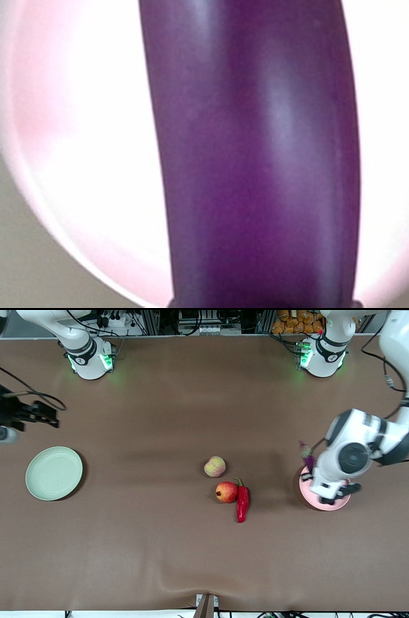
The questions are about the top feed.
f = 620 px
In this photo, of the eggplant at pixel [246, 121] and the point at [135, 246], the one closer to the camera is the eggplant at pixel [246, 121].
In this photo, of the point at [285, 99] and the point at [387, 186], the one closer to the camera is the point at [285, 99].
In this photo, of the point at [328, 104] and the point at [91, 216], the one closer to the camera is the point at [328, 104].
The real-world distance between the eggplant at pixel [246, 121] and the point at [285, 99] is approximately 0.7 cm.
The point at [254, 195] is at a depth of 10.5 cm.
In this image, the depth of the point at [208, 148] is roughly 10.4 cm.
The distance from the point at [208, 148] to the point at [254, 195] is 1.1 cm.
